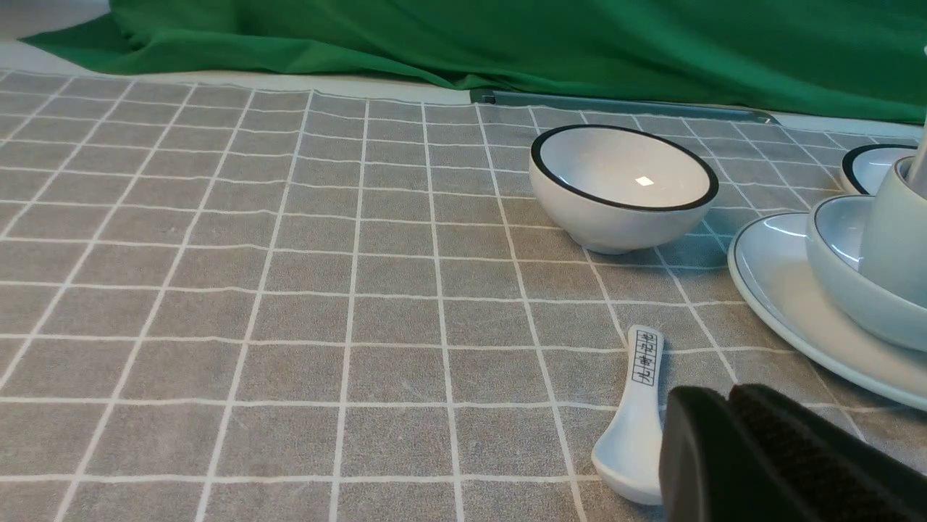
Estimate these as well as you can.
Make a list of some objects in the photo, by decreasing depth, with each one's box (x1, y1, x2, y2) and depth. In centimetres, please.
- green cloth: [25, 0, 927, 123], 63.8 cm
- white bowl: [840, 144, 916, 195], 52.0 cm
- white bowl: [529, 125, 718, 254], 42.6 cm
- white plate: [728, 213, 927, 410], 39.8 cm
- white bowl: [805, 196, 927, 352], 38.7 cm
- white cup: [859, 157, 927, 307], 34.1 cm
- white ceramic spoon: [592, 326, 663, 505], 26.8 cm

